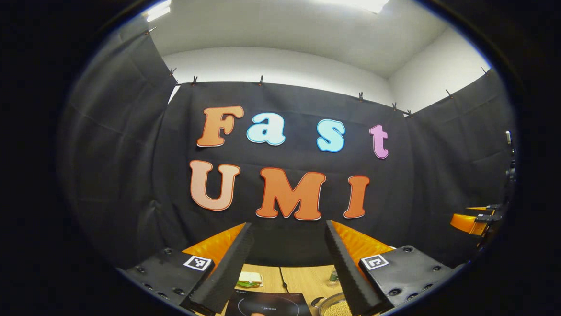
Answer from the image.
point column 320, row 149 camera distance: 0.834 m
point column 239, row 156–point column 276, row 57 distance: 2.313 m
sensor-to-point column 276, row 57 distance: 2.094 m
